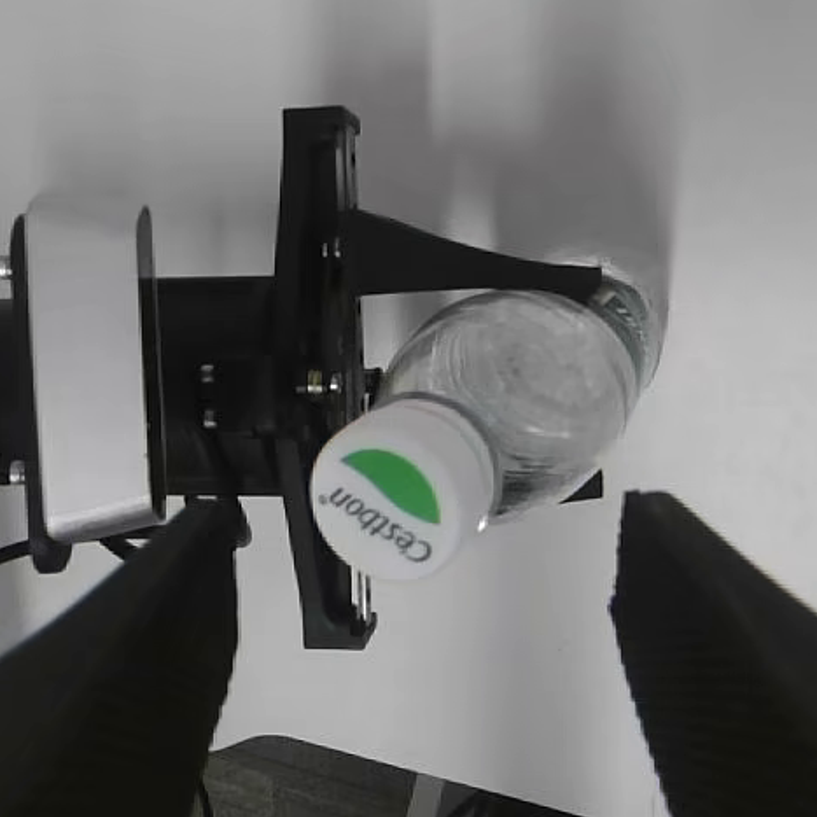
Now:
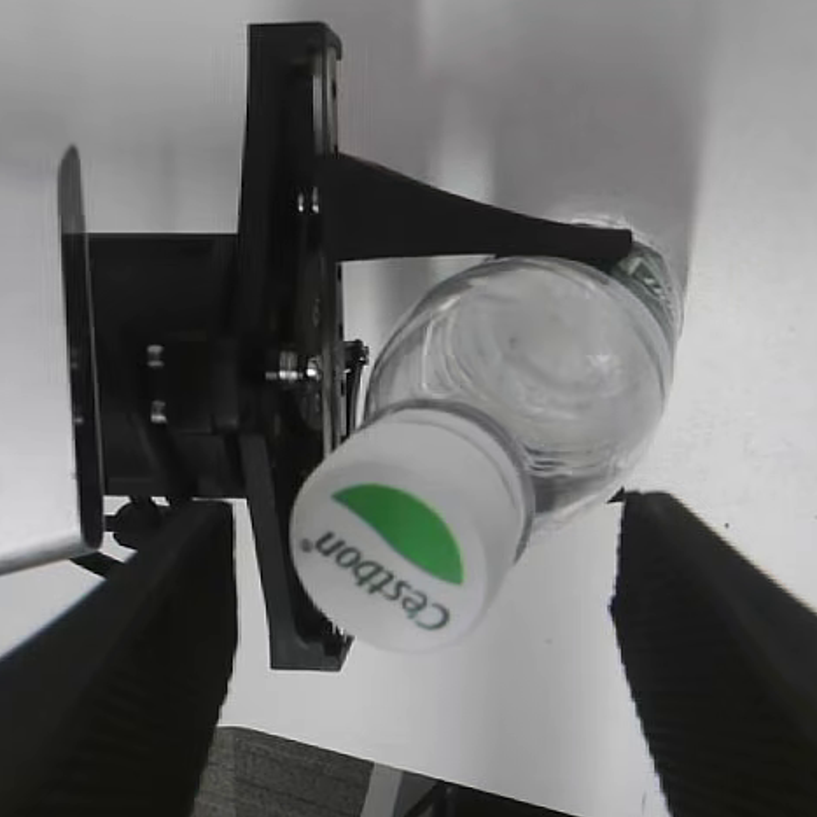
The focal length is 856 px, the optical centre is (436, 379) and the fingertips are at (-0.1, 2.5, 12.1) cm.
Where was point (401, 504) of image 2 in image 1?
[394, 464]
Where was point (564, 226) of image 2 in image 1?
[547, 265]
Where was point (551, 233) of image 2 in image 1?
[537, 272]
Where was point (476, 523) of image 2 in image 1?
[451, 478]
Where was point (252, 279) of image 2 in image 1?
[286, 310]
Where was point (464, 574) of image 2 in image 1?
[441, 516]
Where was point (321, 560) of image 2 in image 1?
[334, 511]
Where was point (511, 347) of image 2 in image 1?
[498, 361]
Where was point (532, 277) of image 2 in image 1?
[517, 305]
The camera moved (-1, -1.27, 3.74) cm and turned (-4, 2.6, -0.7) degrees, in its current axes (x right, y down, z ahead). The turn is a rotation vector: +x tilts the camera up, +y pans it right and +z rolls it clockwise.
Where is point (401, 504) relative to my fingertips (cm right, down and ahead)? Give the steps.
Same point in image 1: (394, 464)
Lens distortion: small
With the camera's turn undone = (394, 464) rotated by (4, -2.6, 0.7) degrees = (355, 403)
Shift in y = 403 - 504 = -101 px
Pixels from centre = 403 - 379 = 24 px
Depth = (focal length × move down - pixels from centre × move ahead) / shift = (856 × (-1.27) - 24 × 3.74) / (-101) = (-1087.12 - 89.76) / (-101) = -1176.88 / (-101) = 11.7 cm
Right of the camera = (x - centre x) × depth / focal length = (401 - 436) × 11.7 / 856 = -0.5 cm
Down from the camera = (y - centre y) × depth / focal length = (504 - 379) × 11.7 / 856 = 1.7 cm
From the fingertips = (right, down, depth) - fingertips = (-0.5, 1.7, 11.7) - (-0.1, 2.5, 12.1) = (-0.4, -0.8, -0.4) cm
Between the fingers? yes
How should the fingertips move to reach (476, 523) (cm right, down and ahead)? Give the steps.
Same point in image 1: (451, 478)
Lens distortion: small
With the camera's turn undone = (451, 478) rotated by (4, -2.6, 0.7) degrees = (411, 418)
Shift in y = 418 - 523 = -105 px
Pixels from centre = 418 - 379 = 39 px
Depth = (focal length × move down - pixels from centre × move ahead) / shift = (856 × (-1.27) - 39 × 3.74) / (-105) = (-1087.12 - 145.86) / (-105) = -1232.98 / (-105) = 11.7 cm
Right of the camera = (x - centre x) × depth / focal length = (476 - 436) × 11.7 / 856 = 0.5 cm
Down from the camera = (y - centre y) × depth / focal length = (523 - 379) × 11.7 / 856 = 2.0 cm
From the fingertips = (right, down, depth) - fingertips = (0.5, 2.0, 11.7) - (-0.1, 2.5, 12.1) = (0.6, -0.5, -0.4) cm
Between the fingers? yes
